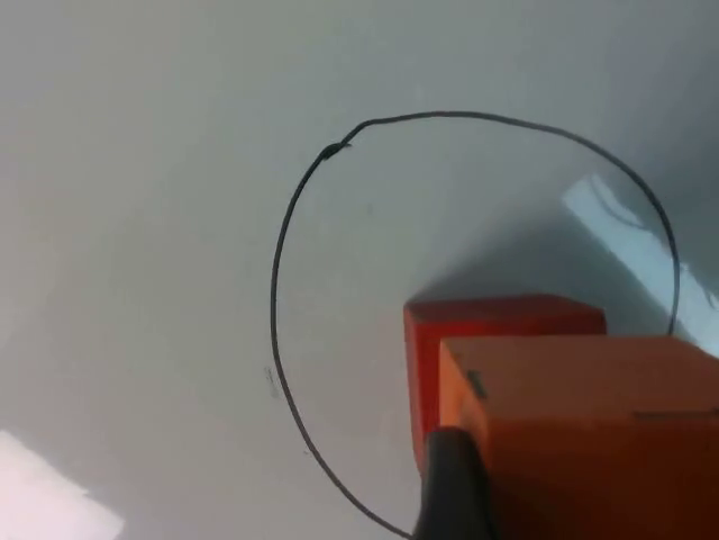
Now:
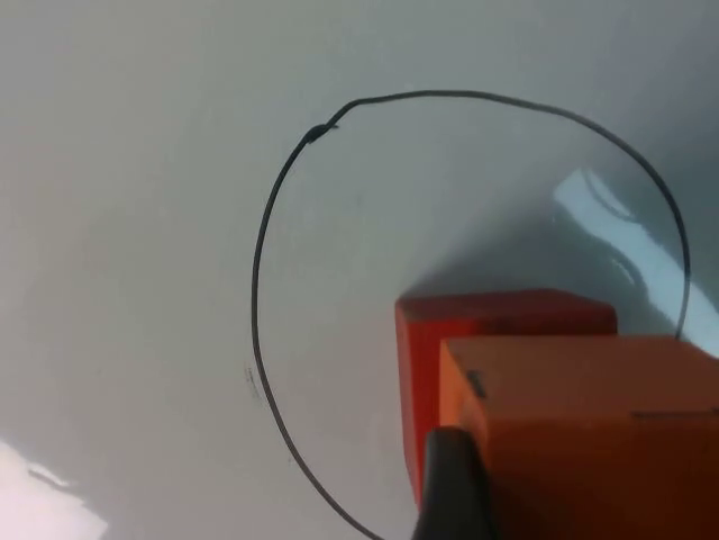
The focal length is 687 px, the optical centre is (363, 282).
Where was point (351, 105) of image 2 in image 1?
[364, 124]
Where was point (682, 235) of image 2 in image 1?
[672, 244]
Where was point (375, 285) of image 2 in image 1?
[386, 291]
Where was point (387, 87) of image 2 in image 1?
[396, 107]
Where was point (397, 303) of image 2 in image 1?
[405, 306]
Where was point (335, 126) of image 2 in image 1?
[348, 144]
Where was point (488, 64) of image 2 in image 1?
[490, 85]
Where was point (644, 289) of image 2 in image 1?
[637, 294]
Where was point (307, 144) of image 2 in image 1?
[322, 161]
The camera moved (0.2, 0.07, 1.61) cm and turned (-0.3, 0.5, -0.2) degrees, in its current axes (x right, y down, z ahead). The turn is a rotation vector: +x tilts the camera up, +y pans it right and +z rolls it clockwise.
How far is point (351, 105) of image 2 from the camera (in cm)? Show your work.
Same point in image 1: (364, 124)
Lens distortion: small
With the camera's turn undone = (364, 124) rotated by (0.3, -0.5, 0.2) degrees = (359, 120)
Shift in y = 120 - 105 = 15 px
Pixels from centre = 120 - 282 = -162 px
Depth = (focal length · move down - pixels from centre · move ahead) / shift = (687 · 0.07 - (-162) · 1.61) / 15 = (48.09 - (-260.82)) / 15 = 308.91 / 15 = 20.6 cm
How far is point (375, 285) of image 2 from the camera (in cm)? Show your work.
Same point in image 1: (386, 291)
Lens distortion: small
With the camera's turn undone = (386, 291) rotated by (0.3, -0.5, 0.2) degrees = (380, 287)
Shift in x = 380 - 375 = 5 px, too small to triangulate
Depth by eye ≈ 21.7 cm
